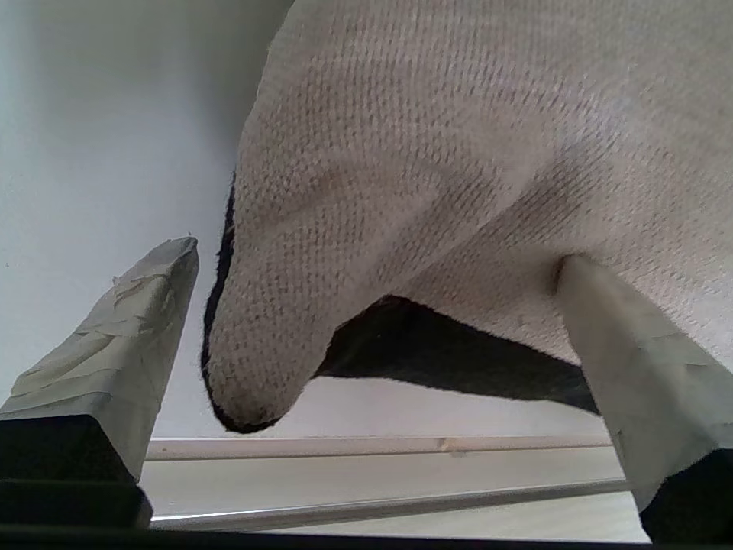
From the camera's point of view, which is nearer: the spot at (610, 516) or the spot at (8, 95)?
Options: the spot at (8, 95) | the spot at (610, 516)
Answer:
the spot at (8, 95)
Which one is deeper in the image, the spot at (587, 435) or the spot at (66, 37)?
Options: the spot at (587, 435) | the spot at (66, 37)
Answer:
the spot at (587, 435)
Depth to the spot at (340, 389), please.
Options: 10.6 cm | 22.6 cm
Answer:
22.6 cm
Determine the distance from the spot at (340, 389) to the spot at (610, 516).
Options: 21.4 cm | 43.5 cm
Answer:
21.4 cm
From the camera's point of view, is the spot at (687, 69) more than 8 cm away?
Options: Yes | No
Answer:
Yes
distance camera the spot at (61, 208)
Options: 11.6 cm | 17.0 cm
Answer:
17.0 cm
